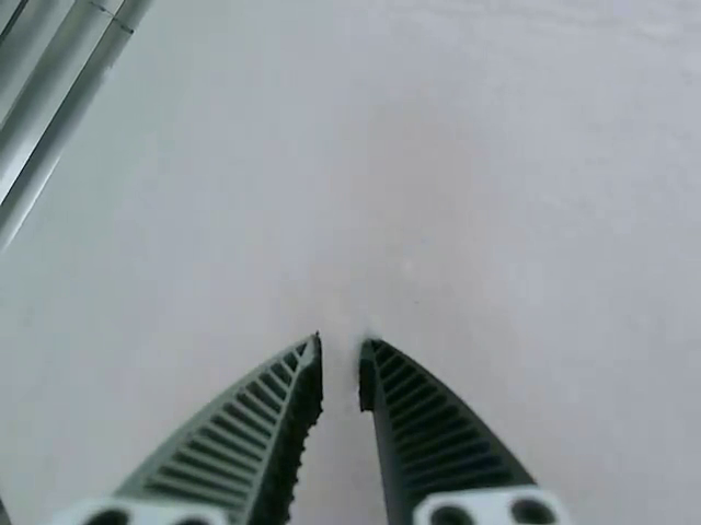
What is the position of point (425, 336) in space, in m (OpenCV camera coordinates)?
(0.023, 0.022, 0.151)

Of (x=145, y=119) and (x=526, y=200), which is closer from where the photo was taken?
(x=526, y=200)

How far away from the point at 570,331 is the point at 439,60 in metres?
0.107

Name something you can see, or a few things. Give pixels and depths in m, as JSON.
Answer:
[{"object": "metal rail", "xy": [44, 121], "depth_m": 0.310}]

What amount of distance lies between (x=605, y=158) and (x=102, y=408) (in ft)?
0.724

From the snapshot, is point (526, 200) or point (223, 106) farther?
point (223, 106)

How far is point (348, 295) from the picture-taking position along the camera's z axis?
0.170m

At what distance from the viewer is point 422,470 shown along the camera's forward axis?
0.087 metres

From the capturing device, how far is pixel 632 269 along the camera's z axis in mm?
127

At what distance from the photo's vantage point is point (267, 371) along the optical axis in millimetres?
113

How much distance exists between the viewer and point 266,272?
0.636 ft

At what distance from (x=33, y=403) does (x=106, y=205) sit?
10.8 cm

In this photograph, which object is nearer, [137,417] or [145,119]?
[137,417]

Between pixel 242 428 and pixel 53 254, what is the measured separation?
24.4cm

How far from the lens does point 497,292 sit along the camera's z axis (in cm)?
14.4

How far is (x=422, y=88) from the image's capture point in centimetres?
18.1

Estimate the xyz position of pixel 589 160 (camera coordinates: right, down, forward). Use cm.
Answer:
(6.8, -2.9, 14.1)

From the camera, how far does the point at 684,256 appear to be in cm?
12.2
